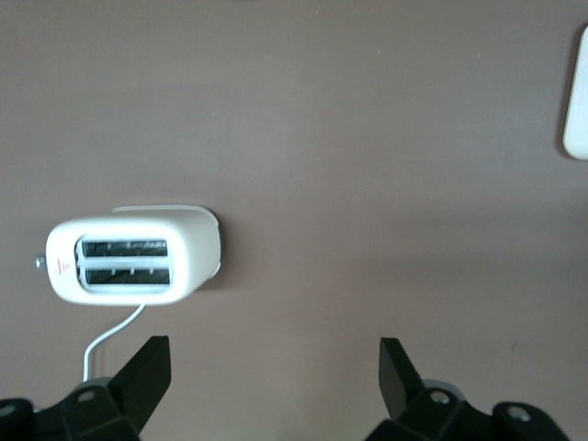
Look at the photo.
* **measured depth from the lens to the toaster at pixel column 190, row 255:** 0.51 metres.
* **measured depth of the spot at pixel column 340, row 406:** 0.69 metres.
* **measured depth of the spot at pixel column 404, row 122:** 0.61 metres.
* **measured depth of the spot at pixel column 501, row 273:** 0.63 metres.
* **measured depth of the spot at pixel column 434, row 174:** 0.62 metres.
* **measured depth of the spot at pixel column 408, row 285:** 0.65 metres.
